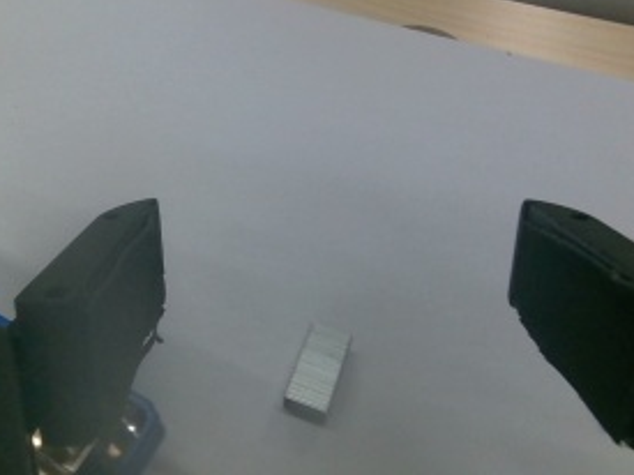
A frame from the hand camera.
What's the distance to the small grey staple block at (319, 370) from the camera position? 14.2 centimetres
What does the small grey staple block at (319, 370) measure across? 1.2 centimetres
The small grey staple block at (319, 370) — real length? 2.6 centimetres
